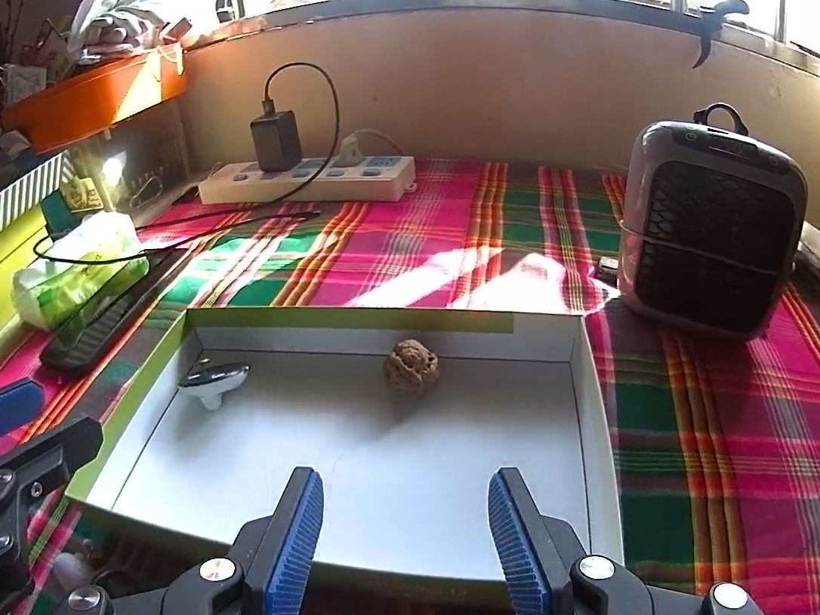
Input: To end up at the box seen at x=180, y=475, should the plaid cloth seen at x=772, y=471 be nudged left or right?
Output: left
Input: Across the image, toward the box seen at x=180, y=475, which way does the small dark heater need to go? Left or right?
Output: left
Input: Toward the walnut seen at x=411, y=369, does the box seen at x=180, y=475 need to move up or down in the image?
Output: up
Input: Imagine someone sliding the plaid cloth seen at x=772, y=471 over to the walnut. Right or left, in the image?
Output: left
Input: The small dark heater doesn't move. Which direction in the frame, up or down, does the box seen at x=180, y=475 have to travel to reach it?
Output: up
